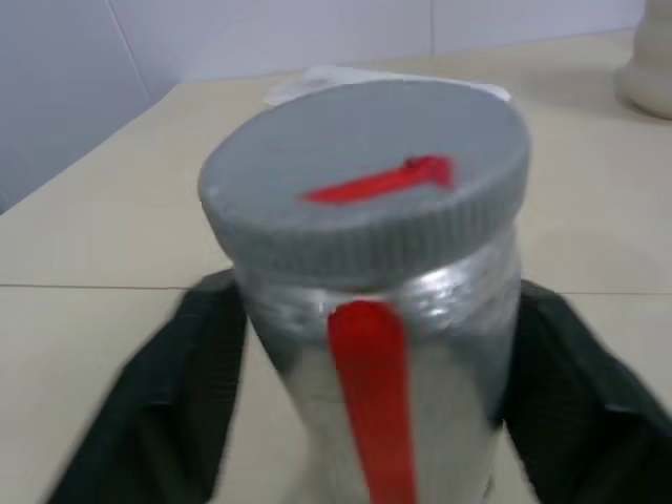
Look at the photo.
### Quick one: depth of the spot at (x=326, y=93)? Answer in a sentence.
The distance between the lens and the spot at (x=326, y=93) is 76 millimetres.

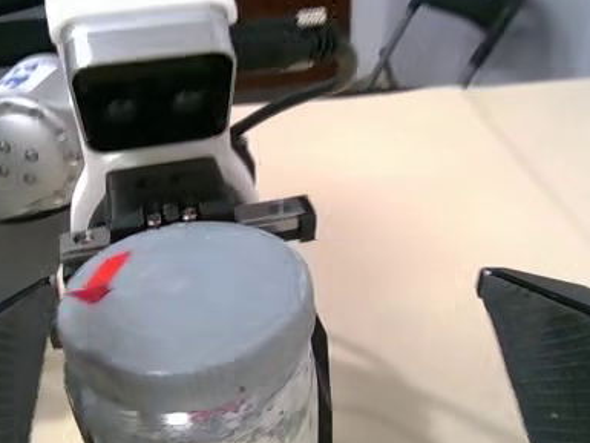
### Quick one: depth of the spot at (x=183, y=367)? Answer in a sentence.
The distance between the lens and the spot at (x=183, y=367) is 93 millimetres.

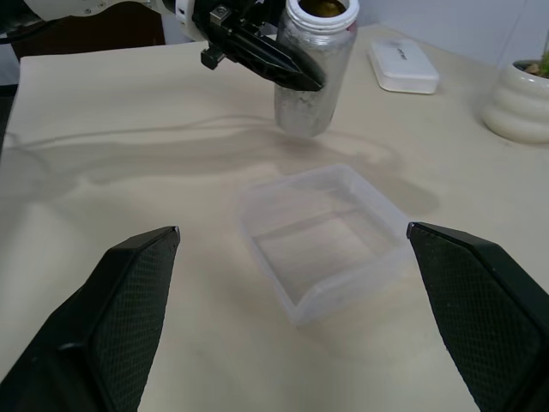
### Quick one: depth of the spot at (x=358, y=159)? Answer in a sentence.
The distance between the lens and the spot at (x=358, y=159) is 358 millimetres.

